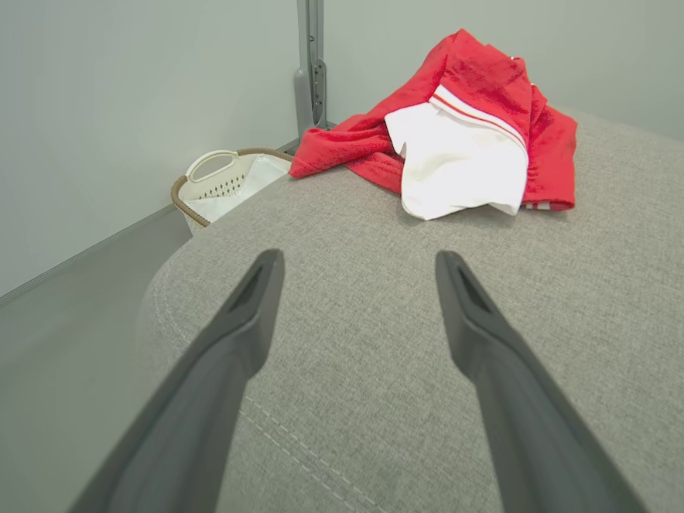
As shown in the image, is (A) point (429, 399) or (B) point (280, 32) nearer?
(A) point (429, 399)

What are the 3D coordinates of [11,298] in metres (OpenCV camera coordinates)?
(-0.523, 0.067, 0.592)

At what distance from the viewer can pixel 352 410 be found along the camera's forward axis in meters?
0.183

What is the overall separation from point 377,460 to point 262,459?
0.054 metres

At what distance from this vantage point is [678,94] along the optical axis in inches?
22.22

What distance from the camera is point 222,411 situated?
0.068 meters

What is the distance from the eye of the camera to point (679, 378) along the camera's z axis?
179mm

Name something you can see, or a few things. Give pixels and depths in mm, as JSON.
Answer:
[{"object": "garment", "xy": [463, 129], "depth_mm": 290}, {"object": "basket", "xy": [217, 184], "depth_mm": 702}]

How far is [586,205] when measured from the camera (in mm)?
268

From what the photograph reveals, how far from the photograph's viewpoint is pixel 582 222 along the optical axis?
10.01 inches

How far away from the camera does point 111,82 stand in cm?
56.6

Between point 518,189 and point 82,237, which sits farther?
point 82,237

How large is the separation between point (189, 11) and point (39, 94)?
26.4 cm

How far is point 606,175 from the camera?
298 mm

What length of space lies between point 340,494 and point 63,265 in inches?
26.37

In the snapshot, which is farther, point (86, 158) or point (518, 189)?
point (86, 158)

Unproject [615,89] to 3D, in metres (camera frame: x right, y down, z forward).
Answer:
(0.466, -0.285, 0.612)

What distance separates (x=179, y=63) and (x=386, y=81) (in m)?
0.444
